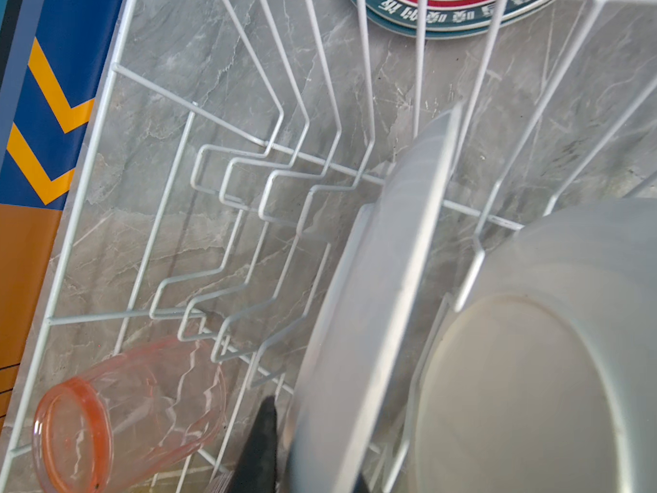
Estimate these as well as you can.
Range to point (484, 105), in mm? 211
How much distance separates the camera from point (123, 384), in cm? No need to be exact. 19
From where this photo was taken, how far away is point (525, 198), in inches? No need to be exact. 8
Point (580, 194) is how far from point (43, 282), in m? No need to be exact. 0.51
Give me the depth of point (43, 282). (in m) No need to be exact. 0.36
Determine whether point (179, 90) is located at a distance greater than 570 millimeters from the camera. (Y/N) N
